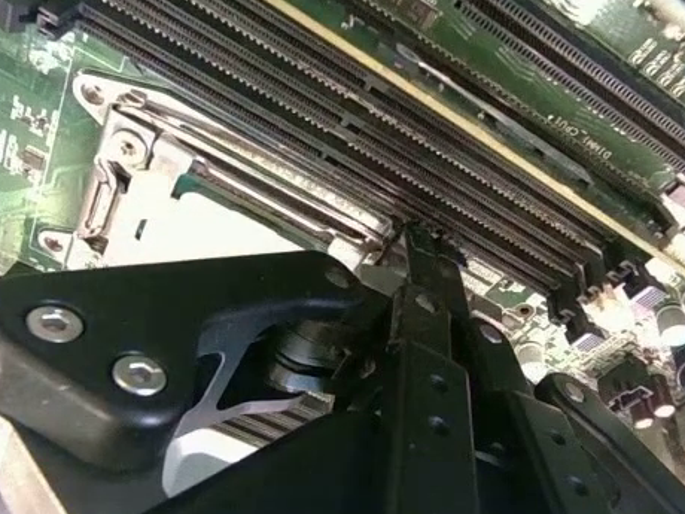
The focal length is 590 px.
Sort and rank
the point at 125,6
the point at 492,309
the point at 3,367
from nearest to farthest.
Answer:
the point at 3,367 → the point at 125,6 → the point at 492,309

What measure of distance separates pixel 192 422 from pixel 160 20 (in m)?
0.086

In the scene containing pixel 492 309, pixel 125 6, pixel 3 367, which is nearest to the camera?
pixel 3 367

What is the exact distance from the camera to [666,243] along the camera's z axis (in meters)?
0.125

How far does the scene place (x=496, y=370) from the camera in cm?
10.8

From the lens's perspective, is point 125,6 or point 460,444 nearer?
point 460,444

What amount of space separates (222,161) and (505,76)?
2.73 inches

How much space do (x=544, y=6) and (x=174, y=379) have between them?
99 millimetres

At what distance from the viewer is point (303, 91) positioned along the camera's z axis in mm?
134

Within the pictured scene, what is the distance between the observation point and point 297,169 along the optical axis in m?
0.148

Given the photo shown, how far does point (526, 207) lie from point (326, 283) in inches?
2.51

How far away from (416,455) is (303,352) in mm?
39

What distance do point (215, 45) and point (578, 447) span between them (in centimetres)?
10.8

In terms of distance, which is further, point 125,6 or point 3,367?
point 125,6

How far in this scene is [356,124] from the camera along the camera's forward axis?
0.450 feet

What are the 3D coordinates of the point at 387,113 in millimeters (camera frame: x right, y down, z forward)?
(10, -32, 134)

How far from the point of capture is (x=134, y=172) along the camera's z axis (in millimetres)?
152

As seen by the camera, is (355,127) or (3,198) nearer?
(355,127)

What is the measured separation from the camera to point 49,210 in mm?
173

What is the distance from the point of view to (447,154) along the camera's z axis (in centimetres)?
13.7

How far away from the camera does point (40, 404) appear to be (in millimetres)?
67

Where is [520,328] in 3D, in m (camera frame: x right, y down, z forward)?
(0.053, 0.021, 0.172)

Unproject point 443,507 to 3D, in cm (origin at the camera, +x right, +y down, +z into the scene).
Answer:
(1.2, 2.9, 6.6)
